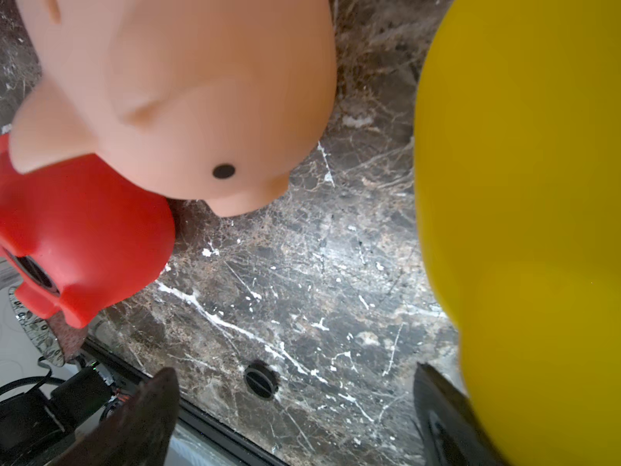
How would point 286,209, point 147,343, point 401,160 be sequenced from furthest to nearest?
point 147,343
point 286,209
point 401,160

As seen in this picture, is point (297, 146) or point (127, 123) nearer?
point (127, 123)

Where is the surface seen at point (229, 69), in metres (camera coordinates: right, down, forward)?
(-0.021, -0.040, 0.068)

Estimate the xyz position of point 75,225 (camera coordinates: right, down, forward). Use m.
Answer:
(-0.135, -0.004, 0.141)

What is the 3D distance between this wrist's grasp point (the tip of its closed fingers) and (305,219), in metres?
0.095

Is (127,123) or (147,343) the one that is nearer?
(127,123)

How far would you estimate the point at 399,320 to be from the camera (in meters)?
0.167

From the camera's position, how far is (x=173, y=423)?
0.090 metres

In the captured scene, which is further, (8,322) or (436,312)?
(8,322)

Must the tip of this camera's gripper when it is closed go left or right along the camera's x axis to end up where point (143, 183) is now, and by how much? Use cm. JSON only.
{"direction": "left", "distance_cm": 5.3}

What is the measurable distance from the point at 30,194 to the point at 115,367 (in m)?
0.364

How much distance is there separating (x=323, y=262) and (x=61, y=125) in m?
0.141

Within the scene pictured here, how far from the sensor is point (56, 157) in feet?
0.248

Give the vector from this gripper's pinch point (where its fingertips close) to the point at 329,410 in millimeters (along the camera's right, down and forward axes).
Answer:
(21, 90, 128)

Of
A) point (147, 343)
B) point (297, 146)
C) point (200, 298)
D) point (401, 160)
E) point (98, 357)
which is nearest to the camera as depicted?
point (297, 146)

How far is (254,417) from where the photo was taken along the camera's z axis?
0.278m

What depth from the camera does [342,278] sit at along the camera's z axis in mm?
174

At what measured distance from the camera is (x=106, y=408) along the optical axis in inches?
15.33

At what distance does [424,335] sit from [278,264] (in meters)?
0.105

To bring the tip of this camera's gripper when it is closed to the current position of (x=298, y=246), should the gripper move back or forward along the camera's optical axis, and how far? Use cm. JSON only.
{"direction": "forward", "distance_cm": 8.5}

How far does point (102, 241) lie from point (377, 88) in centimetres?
17.5

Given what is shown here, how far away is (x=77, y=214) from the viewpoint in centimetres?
14.2

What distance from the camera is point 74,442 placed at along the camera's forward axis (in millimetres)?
345

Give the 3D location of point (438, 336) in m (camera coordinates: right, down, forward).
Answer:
(0.076, 0.057, 0.160)

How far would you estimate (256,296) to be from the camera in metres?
0.214

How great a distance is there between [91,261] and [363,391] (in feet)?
0.662

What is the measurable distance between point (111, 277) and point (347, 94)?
17.5cm
